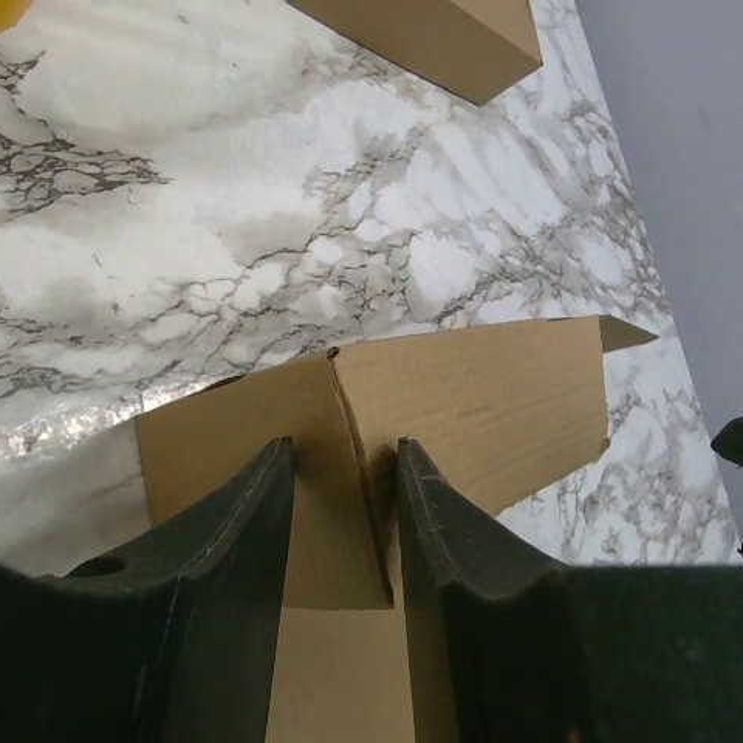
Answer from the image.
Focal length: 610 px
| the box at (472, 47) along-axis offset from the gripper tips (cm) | 31 |
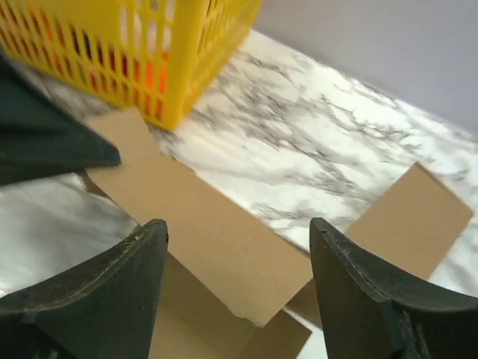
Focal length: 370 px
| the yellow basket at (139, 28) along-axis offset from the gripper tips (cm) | 25 |
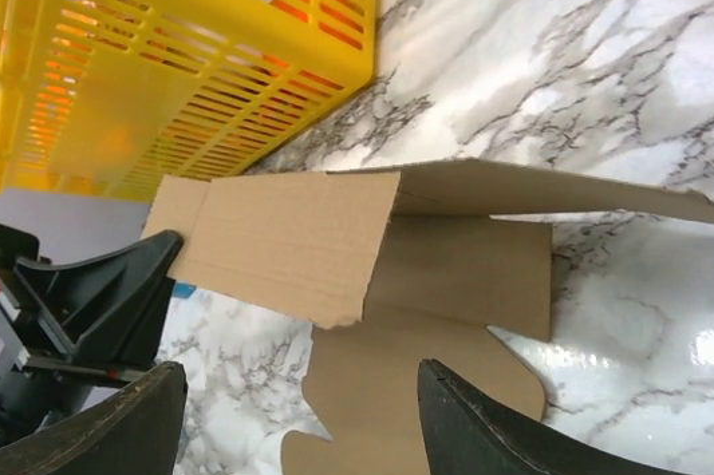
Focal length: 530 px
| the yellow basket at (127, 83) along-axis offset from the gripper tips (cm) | 28 |
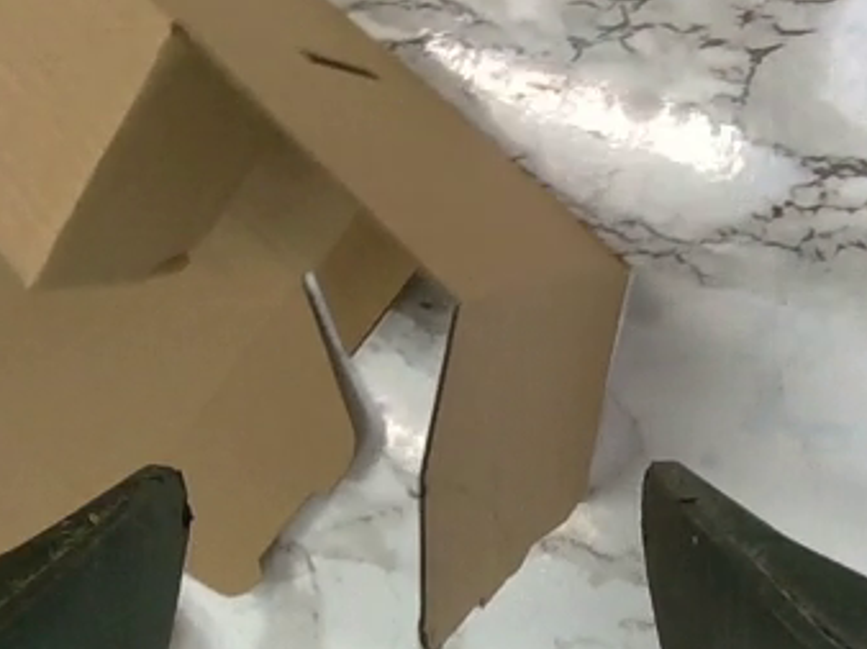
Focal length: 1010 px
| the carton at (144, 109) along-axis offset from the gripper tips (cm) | 6 |
